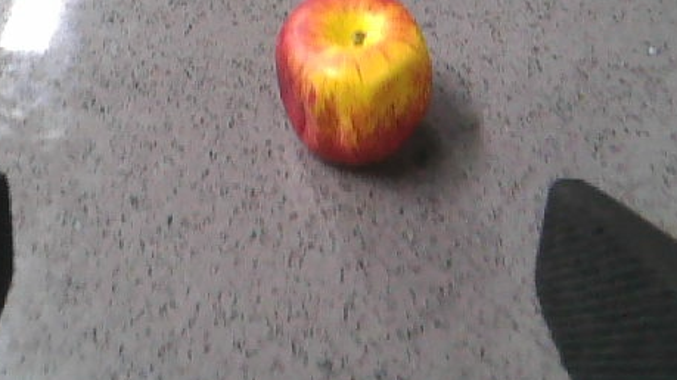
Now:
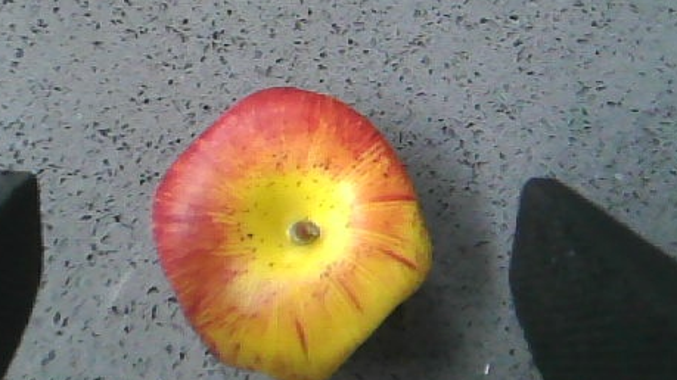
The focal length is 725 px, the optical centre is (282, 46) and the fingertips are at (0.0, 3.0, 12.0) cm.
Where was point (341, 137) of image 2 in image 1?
out of view
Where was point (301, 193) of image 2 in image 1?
[356, 20]
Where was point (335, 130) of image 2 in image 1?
out of view
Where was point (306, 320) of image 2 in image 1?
[361, 63]
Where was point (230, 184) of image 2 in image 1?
[319, 16]
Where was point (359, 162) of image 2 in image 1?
[386, 7]
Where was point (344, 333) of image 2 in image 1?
[381, 70]
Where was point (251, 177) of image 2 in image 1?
[330, 13]
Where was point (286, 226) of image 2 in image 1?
[349, 33]
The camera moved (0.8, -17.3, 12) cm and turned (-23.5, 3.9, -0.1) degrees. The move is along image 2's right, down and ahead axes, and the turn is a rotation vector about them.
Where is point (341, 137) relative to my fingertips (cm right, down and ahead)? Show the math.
In image 1: out of view, so can't triangulate
Depth ≈ 17.4 cm
Right of the camera = (x − centre x) × depth ÷ focal length = (341 − 282) × 17.4 ÷ 725 = 1.4 cm
Down from the camera = (y − centre y) × depth ÷ focal length = (137 − 46) × 17.4 ÷ 725 = 2.2 cm
Offset = (right, down, depth) − fingertips = (1.4, 2.2, 17.4) − (0.0, 3.0, 12.0) = (1.4, -0.8, 5.4) cm
Between the fingers? no
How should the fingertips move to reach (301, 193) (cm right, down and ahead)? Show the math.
In image 1: (356, 20)
Lens distortion: small
With the camera's turn undone = (356, 20) rotated by (23.5, -3.9, 0.1) degrees = (311, -300)
Shift in y = -300 − 193 = -493 px
Pixels from centre = -300 − 46 = -346 px
Depth = (focal length × move down − pixels from centre × move ahead) ÷ shift = (725 × (-17.3) − (-346) × 12) ÷ (-493) = (-12542.5 − (-4152)) ÷ (-493) = -8390.5 ÷ (-493) = 17.0 cm
Right of the camera = (x − centre x) × depth ÷ focal length = (301 − 282) × 17.0 ÷ 725 = 0.4 cm
Down from the camera = (y − centre y) × depth ÷ focal length = (193 − 46) × 17.0 ÷ 725 = 3.4 cm
Offset = (right, down, depth) − fingertips = (0.4, 3.4, 17.0) − (0.0, 3.0, 12.0) = (0.4, 0.4, 5.0) cm
Between the fingers? no
